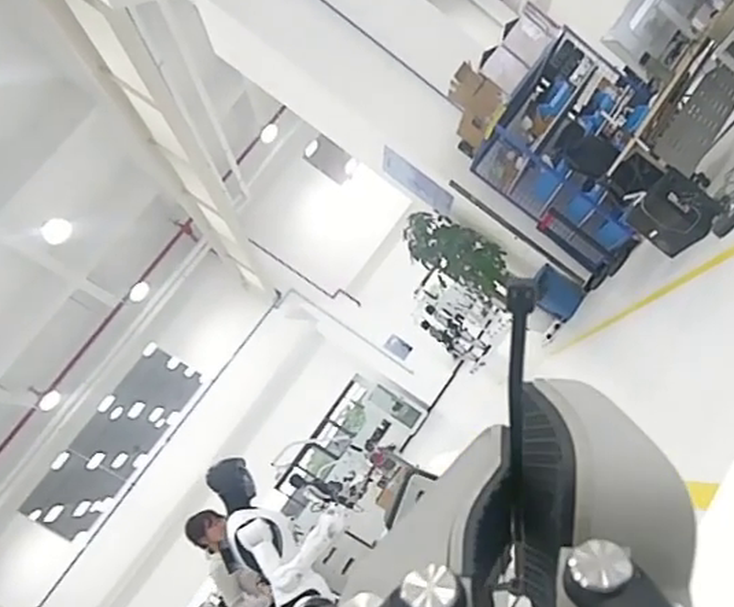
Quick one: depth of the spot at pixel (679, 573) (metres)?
The depth is 0.085 metres.

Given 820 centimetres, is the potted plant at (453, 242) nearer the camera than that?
Yes.

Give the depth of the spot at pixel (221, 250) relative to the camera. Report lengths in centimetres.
The camera is 758.1 centimetres from the spot at pixel (221, 250).

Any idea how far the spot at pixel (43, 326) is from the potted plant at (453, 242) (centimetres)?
Straight line: 392.2 centimetres.

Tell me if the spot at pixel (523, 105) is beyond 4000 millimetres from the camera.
Yes.

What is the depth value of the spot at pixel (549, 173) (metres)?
Around 4.915 metres.

